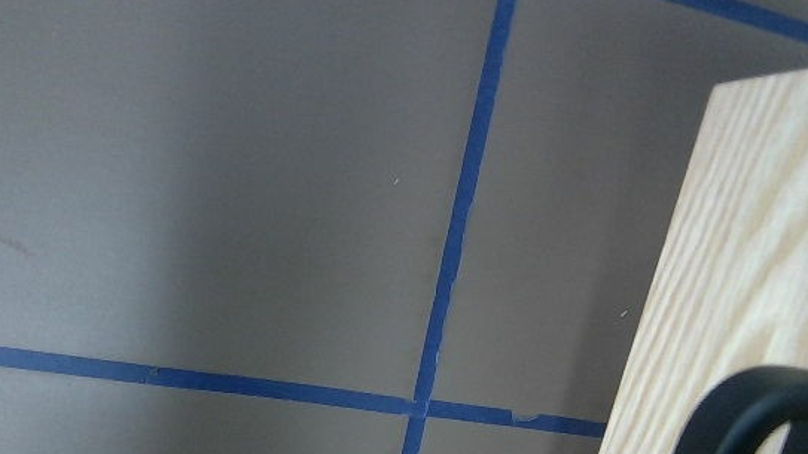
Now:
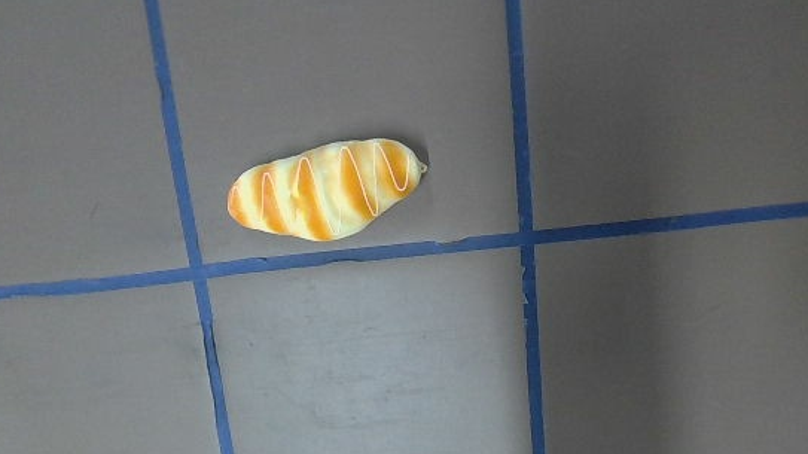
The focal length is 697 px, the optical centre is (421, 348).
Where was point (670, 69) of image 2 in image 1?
[178, 174]
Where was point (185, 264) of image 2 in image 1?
out of view
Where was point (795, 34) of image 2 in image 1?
[347, 181]
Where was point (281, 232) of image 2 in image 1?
out of view
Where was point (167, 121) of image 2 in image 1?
out of view
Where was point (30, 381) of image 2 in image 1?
out of view
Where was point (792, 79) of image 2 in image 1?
[335, 234]
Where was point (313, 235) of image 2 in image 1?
out of view
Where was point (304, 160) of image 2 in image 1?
out of view
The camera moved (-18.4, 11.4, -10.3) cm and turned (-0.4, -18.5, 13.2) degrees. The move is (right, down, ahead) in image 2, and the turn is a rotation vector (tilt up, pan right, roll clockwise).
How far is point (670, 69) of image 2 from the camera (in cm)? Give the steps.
Same point in image 1: (178, 174)
Lens distortion: small
Corrected for the turn = (178, 174) rotated by (0.4, 18.5, -13.2) degrees = (379, 211)
Shift in x = 379 - 670 = -291 px
Pixels from centre = 379 - 421 = -42 px
Depth = (focal length * move right - pixels from centre * move ahead) / shift = (697 * (-18.4) - (-42) * (-10.3)) / (-291) = (-12824.8 - 432.6) / (-291) = -13257.4 / (-291) = 45.6 cm
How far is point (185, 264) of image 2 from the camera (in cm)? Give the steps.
Same point in image 1: out of view, so can't triangulate
Depth by eye ≈ 51.0 cm
